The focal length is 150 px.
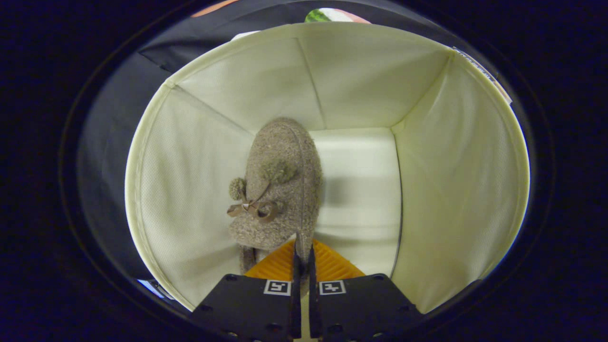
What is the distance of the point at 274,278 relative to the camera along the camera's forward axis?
0.072 m

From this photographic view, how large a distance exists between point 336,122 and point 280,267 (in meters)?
0.182

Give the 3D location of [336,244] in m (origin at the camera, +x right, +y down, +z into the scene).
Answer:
(0.037, 0.098, 0.158)

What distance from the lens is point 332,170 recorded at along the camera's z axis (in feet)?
0.600

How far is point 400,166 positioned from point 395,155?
0.019 metres

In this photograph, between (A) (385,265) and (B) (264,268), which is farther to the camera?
(A) (385,265)

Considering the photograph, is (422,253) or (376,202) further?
(376,202)

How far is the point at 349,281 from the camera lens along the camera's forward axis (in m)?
0.060

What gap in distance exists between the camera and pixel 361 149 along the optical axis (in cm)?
18.3

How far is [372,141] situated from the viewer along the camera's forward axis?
183mm

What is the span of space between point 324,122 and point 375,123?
0.215ft

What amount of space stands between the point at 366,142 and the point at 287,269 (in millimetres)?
182

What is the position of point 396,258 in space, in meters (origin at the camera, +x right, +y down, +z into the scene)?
(0.114, 0.123, 0.132)

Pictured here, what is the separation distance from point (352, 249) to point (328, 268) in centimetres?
8.3

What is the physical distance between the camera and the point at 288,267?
8.7cm

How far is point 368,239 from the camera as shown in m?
0.150

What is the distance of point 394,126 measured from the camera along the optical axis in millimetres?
167

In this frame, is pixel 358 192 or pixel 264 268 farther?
pixel 358 192

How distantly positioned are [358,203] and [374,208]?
20mm

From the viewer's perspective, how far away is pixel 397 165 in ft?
0.547

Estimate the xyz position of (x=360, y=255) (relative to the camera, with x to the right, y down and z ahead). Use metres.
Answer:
(0.065, 0.114, 0.146)
